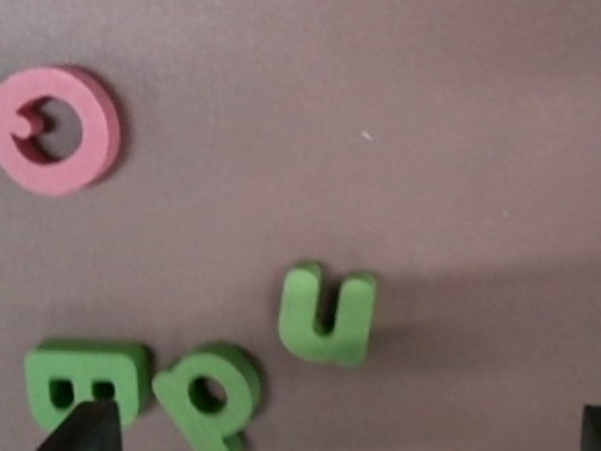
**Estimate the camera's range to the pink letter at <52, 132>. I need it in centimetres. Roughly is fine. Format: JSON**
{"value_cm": 22}

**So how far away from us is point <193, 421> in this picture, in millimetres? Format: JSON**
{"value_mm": 225}

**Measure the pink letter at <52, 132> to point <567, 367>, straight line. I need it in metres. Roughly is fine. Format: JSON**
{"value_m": 0.15}

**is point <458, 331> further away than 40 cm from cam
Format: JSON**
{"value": false}

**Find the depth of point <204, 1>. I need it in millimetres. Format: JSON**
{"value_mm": 200}

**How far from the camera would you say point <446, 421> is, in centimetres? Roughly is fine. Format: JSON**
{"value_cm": 22}

